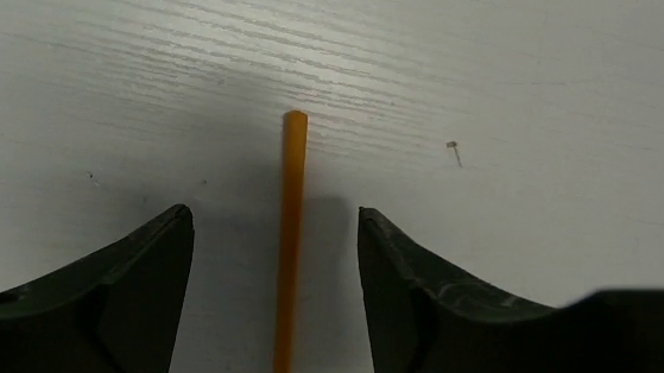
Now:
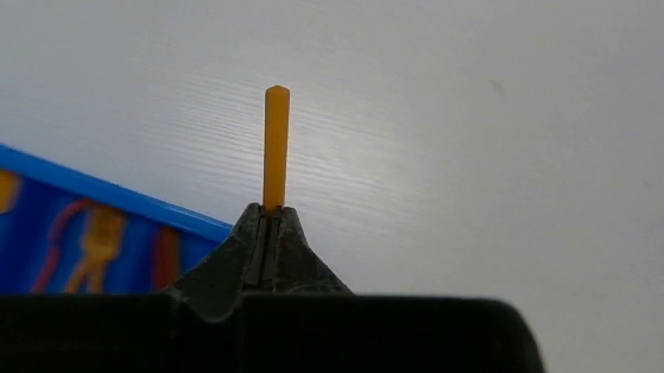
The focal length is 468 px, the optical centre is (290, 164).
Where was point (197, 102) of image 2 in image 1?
out of view
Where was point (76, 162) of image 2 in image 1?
out of view
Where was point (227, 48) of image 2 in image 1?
out of view
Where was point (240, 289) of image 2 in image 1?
on the gripper
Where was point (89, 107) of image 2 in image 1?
out of view
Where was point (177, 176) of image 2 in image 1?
out of view
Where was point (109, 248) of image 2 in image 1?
out of view
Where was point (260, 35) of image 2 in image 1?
out of view
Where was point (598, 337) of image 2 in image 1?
out of view
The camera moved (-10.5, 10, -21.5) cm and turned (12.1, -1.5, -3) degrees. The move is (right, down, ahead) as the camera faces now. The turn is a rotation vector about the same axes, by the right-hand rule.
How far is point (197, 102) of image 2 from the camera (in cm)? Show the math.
In image 1: out of view, so can't triangulate
Estimated depth: about 35.8 cm
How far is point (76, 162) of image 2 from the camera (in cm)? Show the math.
In image 1: out of view, so can't triangulate
Estimated depth: about 34.8 cm
